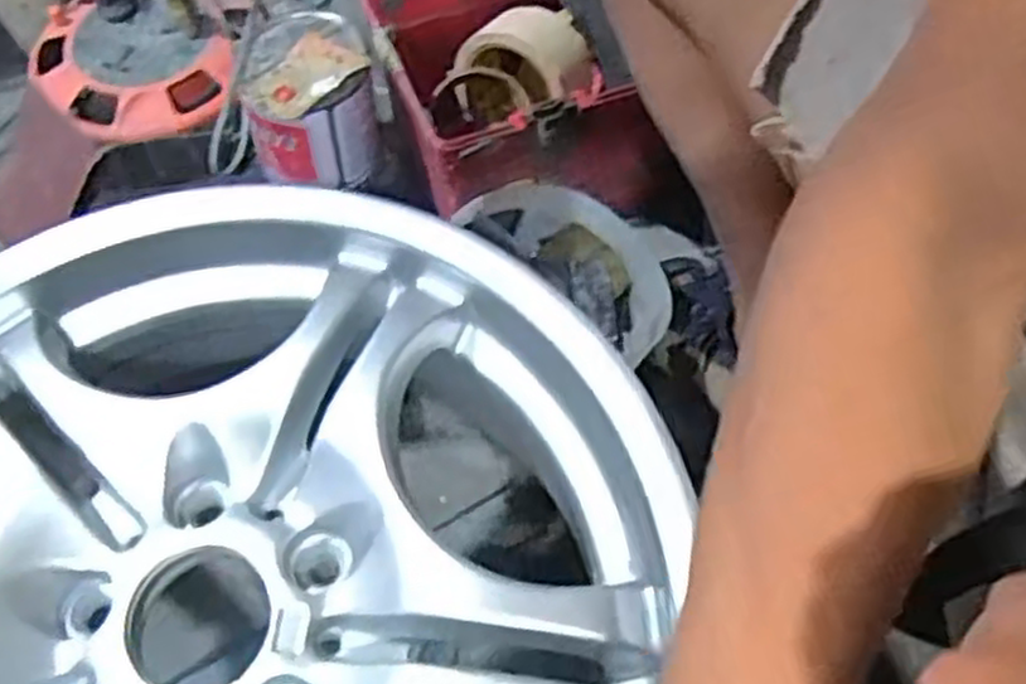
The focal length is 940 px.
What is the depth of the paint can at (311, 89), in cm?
75.0
